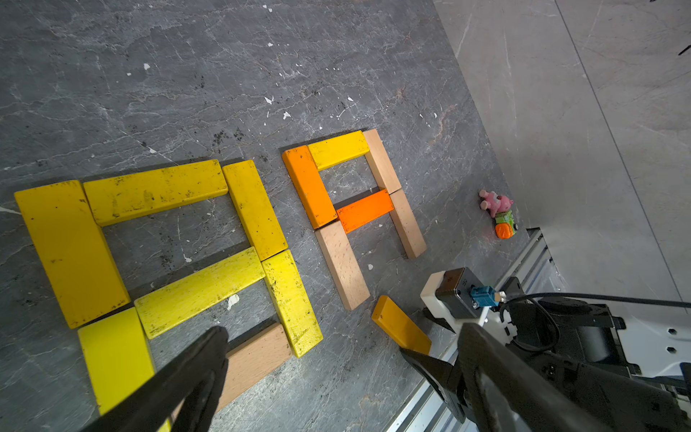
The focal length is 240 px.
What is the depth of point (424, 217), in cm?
38.4
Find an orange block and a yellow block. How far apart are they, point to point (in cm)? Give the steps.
Orange block: at (298, 161), depth ≈ 26.9 cm
Yellow block: at (135, 195), depth ≈ 18.5 cm
Offset in the image plane ≈ 11.7 cm
Depth offset = 26.9 − 18.5 = 8.4 cm
Straight-line distance = √(offset in the image plane² + depth offset²) = √(11.7² + 8.4²) = 14.4 cm
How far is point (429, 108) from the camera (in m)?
0.467
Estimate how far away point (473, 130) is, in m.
0.547
